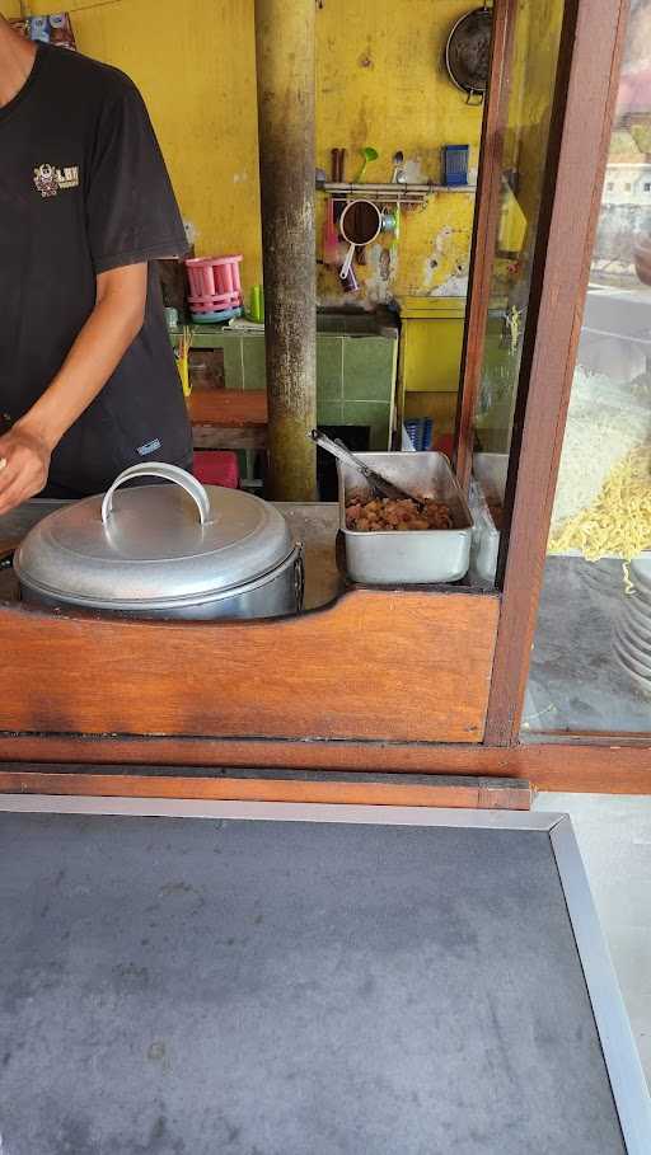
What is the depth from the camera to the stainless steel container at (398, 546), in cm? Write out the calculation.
Opposite edges: (339, 519), (471, 519)
Physical size across the line of sight: about 18.5 cm
Size in pixels = 471 - 339 = 132 px
Focal length: about 780 px
Distance = focal length * physical size / size in pixels = 780 * 18.5 / 132 = 109.3 cm
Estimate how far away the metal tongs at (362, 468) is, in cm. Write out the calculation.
Opposite edges: (311, 430), (421, 507)
Physical size across the line of sight: about 23.7 cm
Size in pixels = sqrt((421 - 311)^2 + (507 - 430)^2) = 134 px
Distance = focal length * physical size / size in pixels = 780 * 23.7 / 134 = 138.0 cm
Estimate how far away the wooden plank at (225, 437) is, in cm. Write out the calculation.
Opposite edges: (192, 437), (266, 438)
Physical size across the line of sight: about 38.9 cm
Size in pixels = sqrt((266 - 192)^2 + (438 - 437)^2) = 74 px
Distance = focal length * physical size / size in pixels = 780 * 38.9 / 74 = 410.0 cm
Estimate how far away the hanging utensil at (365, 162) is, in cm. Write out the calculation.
Opposite edges: (365, 146), (359, 182)
Physical size across the line of sight: about 23.0 cm
Size in pixels = sqrt((365 - 359)^2 + (182 - 146)^2) = 36 px
Distance = focal length * physical size / size in pixels = 780 * 23.0 / 36 = 498.3 cm
